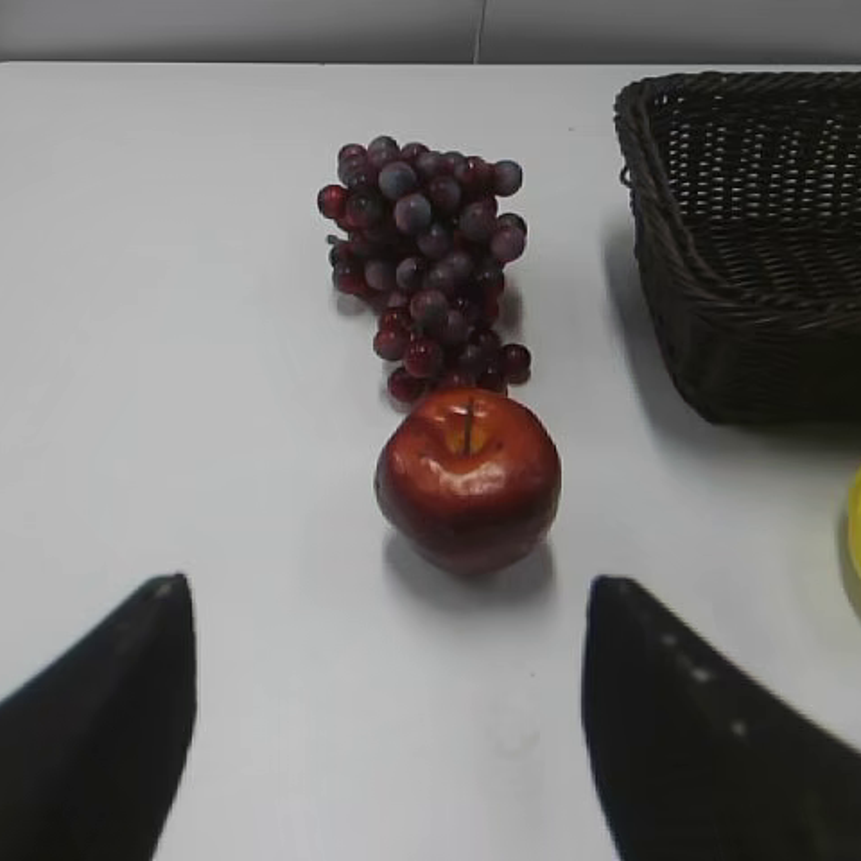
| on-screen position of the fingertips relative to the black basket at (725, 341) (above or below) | below |
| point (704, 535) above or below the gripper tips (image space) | above |
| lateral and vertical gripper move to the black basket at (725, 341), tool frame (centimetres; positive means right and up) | [13.7, -2.8] |
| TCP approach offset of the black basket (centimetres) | 23.8 |
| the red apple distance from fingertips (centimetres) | 19.3 |
